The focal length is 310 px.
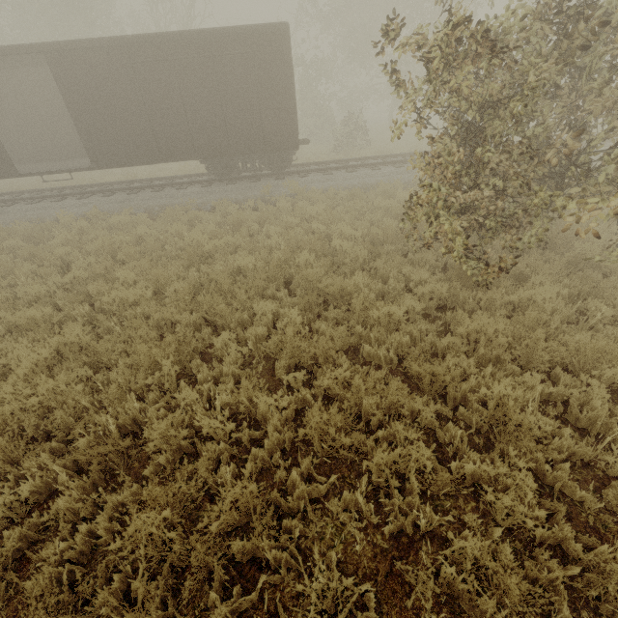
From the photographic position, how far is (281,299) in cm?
654

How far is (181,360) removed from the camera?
5078 millimetres

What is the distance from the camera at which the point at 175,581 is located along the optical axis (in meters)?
2.85

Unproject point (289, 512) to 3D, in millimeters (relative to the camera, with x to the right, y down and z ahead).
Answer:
(-207, 2130, 3238)

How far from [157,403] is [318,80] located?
28.1 metres

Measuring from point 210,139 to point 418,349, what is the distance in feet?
37.2

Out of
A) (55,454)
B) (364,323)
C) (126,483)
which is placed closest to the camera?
(126,483)

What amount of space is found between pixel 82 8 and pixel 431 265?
3113 centimetres

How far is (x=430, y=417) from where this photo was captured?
3719 millimetres

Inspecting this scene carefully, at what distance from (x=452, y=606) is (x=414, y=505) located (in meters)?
0.74

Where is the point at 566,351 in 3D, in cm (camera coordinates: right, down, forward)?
(377, 61, 452)

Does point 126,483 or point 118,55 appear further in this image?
point 118,55

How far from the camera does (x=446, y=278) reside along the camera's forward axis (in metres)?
6.59

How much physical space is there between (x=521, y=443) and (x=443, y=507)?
40.5 inches

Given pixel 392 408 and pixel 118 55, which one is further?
pixel 118 55

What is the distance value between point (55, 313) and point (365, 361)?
6.27m

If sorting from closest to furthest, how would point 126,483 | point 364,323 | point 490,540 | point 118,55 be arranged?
1. point 490,540
2. point 126,483
3. point 364,323
4. point 118,55

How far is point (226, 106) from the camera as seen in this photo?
437 inches

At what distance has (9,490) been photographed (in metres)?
3.39

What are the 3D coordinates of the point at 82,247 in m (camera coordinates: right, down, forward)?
(-6.99, -1.89, 9.54)

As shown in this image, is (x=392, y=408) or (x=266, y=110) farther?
(x=266, y=110)

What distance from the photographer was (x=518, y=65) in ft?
14.4

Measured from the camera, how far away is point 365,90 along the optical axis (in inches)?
1102
